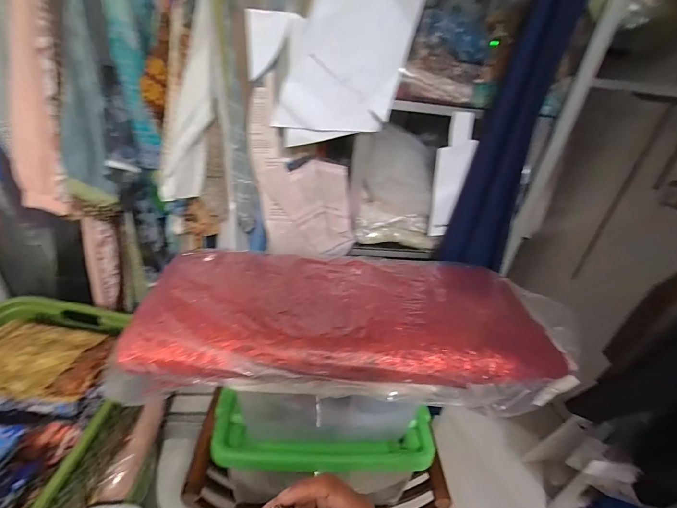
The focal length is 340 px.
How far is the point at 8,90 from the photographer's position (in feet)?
2.340

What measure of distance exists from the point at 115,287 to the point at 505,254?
44.88 inches

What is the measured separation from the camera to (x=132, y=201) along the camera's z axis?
36.37 inches

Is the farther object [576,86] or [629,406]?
[629,406]

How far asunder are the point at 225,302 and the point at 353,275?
283 millimetres

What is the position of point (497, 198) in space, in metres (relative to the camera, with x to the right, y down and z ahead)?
(0.406, -0.143, 0.862)

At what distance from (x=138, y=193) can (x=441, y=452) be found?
1.497m

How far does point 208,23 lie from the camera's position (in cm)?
71.0

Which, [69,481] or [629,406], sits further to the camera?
[629,406]

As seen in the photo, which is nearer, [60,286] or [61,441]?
[61,441]

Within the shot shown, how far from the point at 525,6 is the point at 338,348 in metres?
0.802

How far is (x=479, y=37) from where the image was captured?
0.792 meters

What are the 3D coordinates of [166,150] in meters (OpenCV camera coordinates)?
(-0.408, -0.247, 0.802)

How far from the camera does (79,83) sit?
28.69 inches

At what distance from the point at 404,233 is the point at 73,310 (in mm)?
973

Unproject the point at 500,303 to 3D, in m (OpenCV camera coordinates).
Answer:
(0.352, 0.108, 0.733)

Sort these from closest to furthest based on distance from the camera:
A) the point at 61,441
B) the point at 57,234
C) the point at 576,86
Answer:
1. the point at 61,441
2. the point at 576,86
3. the point at 57,234

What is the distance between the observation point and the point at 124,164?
0.808 metres

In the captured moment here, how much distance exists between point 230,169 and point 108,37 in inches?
14.12

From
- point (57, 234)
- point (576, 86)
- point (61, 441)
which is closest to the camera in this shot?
point (61, 441)

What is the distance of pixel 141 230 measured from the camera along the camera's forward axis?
3.087 ft

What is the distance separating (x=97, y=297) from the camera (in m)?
1.004

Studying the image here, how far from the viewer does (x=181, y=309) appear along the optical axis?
62.4 centimetres
